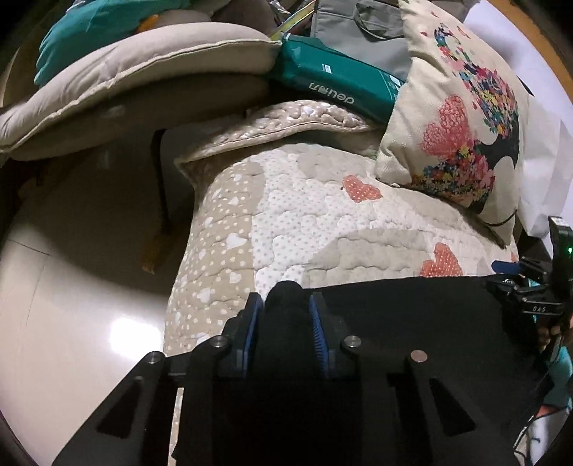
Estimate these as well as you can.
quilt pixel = (315,222)
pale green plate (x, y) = not in the image
